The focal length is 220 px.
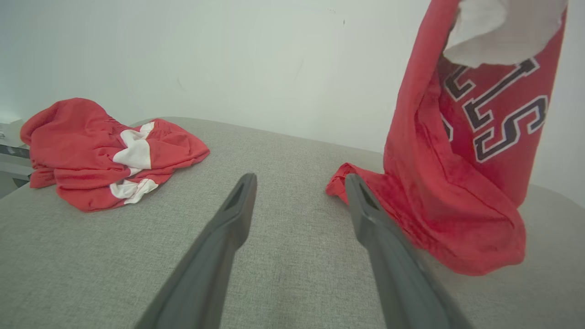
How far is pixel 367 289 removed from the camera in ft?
0.666

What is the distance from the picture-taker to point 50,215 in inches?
8.44

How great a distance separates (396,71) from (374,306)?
0.589m

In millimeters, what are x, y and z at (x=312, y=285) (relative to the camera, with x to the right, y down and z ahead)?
(17, 101, 199)

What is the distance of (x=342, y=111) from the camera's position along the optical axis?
64.0cm

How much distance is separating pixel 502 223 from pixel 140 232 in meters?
0.338

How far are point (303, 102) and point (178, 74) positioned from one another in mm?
354

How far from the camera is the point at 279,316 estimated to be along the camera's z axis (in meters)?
0.176

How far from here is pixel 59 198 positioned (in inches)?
9.26

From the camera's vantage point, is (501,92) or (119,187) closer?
(501,92)

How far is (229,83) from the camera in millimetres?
612

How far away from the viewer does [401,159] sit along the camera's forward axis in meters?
0.217

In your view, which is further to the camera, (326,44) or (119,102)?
(119,102)

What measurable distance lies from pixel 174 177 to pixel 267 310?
202mm

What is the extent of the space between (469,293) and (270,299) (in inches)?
7.82

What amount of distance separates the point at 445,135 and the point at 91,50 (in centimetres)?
84.9

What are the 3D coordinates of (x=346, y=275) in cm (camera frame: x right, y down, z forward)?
(5.0, 9.7, 21.2)

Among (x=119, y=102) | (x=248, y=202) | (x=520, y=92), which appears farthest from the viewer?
(x=119, y=102)

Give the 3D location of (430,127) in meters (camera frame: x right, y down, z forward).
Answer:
(0.127, -0.043, 0.203)

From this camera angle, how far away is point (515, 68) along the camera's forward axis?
0.165 metres

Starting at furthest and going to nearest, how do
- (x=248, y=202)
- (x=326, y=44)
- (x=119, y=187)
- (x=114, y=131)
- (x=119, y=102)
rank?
1. (x=119, y=102)
2. (x=326, y=44)
3. (x=114, y=131)
4. (x=119, y=187)
5. (x=248, y=202)

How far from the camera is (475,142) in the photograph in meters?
0.202
